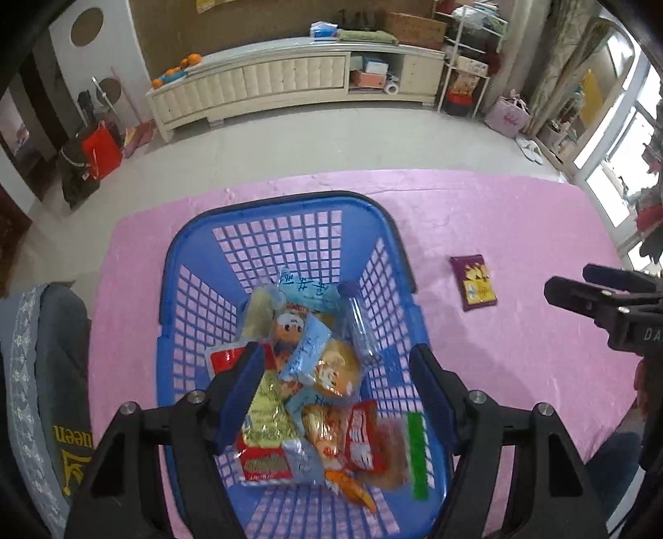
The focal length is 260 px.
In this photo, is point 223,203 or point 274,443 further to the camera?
point 223,203

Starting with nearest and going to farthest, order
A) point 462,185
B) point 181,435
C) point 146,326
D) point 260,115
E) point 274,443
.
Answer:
point 181,435
point 274,443
point 146,326
point 462,185
point 260,115

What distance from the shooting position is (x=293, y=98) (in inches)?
44.97

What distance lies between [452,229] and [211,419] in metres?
0.353

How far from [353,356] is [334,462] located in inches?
3.69

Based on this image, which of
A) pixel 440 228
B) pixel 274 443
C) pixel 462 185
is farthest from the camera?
pixel 462 185

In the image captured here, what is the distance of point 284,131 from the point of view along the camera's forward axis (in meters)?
1.111

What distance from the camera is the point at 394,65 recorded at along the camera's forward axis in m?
1.074

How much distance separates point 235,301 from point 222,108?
131.7 cm

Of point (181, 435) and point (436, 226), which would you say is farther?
point (436, 226)

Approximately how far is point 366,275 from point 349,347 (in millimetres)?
69

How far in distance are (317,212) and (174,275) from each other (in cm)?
12.6

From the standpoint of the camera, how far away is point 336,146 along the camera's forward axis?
1.054 m

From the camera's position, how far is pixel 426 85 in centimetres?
115.5

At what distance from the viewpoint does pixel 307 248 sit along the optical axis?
240mm

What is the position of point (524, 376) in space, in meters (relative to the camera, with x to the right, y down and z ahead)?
(0.244, 0.133, 0.233)

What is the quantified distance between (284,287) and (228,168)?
97.8 centimetres

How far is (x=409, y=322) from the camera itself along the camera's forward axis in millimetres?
161

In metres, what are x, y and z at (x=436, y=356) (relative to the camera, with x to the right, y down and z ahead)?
(0.114, 0.094, 0.251)

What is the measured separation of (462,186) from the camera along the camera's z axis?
14.69 inches

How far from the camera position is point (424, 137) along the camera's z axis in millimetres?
1126

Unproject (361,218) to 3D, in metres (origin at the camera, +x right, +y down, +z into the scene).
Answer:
(0.025, -0.043, 0.211)

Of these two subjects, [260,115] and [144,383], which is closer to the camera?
[144,383]
